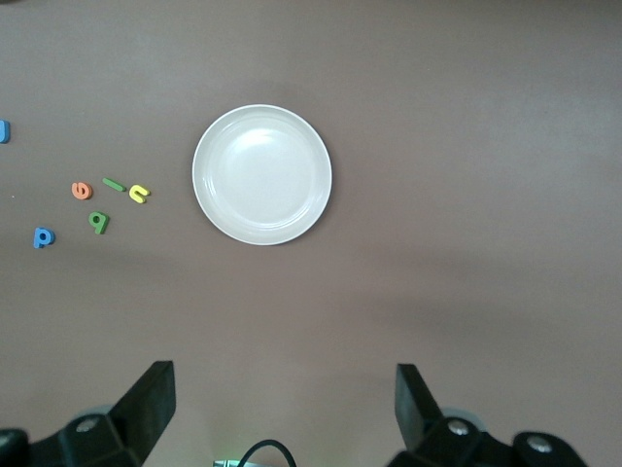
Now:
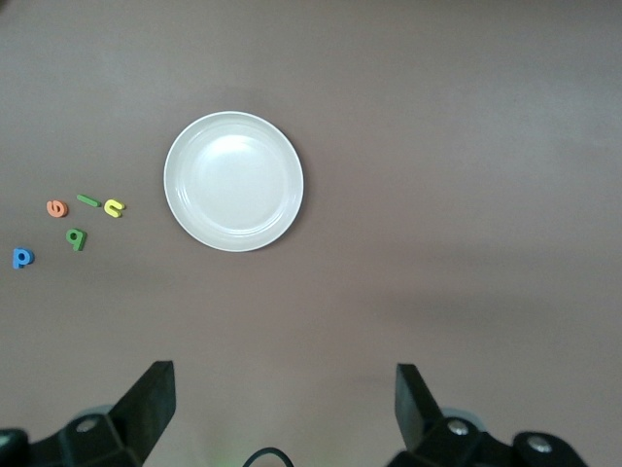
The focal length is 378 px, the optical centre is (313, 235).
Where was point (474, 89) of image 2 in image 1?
[507, 99]
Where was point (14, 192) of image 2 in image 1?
[39, 171]
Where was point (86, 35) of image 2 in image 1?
[124, 19]
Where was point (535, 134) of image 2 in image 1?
[563, 147]
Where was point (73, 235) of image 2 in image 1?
[96, 219]
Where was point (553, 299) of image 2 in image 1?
[568, 311]
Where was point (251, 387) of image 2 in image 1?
[262, 380]
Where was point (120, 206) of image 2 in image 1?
[146, 192]
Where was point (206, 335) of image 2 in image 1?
[222, 326]
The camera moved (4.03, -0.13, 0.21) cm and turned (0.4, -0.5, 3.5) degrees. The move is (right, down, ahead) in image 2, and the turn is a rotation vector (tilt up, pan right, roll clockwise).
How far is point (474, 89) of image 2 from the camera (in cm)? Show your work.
In image 1: (507, 99)
Lens distortion: small
Without the rotation = (507, 99) rotated by (-0.4, 0.5, -3.5) degrees = (502, 90)
Shift in x = 502 - 474 = 28 px
Pixels from centre = 502 - 313 = 189 px
Depth = (focal length · move right - pixels from centre · move ahead) / shift = (378 · 4.03 - 189 · 0.21) / 28 = (1523.34 - 39.69) / 28 = 1483.65 / 28 = 53.0 cm
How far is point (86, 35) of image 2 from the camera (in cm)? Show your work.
In image 1: (124, 19)
Lens distortion: small
Without the rotation = (124, 19) rotated by (-0.4, 0.5, -3.5) degrees = (116, 35)
Shift in x = 116 - 86 = 30 px
Pixels from centre = 116 - 313 = -197 px
Depth = (focal length · move right - pixels from centre · move ahead) / shift = (378 · 4.03 - (-197) · 0.21) / 30 = (1523.34 - (-41.37)) / 30 = 1564.71 / 30 = 52.2 cm
